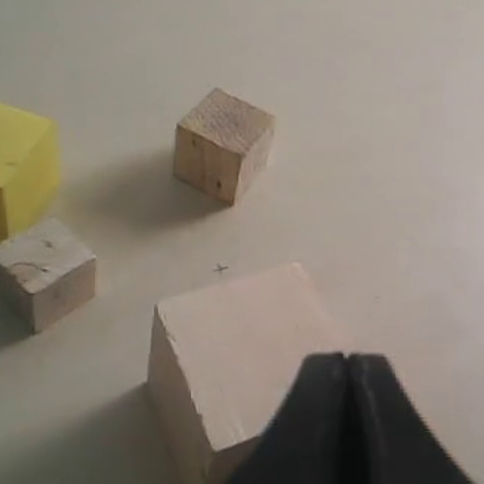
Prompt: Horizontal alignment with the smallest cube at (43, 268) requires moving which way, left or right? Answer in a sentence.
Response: To line up with the smallest cube at (43, 268), the gripper must shift left.

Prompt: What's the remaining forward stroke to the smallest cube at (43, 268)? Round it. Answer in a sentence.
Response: The approach-axis offset between the TCP and the smallest cube at (43, 268) is 0.25 metres.

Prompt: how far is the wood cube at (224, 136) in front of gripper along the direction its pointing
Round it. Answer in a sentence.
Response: Counting only the direction the gripper points, the wood cube at (224, 136) is ahead of the jaw tips by 0.36 metres.

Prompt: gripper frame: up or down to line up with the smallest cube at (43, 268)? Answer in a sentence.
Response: To aim directly at the smallest cube at (43, 268), the end effector must shift, in its own frame, down.

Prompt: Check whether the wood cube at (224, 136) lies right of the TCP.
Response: no

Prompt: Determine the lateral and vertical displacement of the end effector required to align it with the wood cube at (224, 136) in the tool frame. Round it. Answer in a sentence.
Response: To line the gripper up with the wood cube at (224, 136) in its own frame, it should move 0.08 metres left and 0.05 metres down.

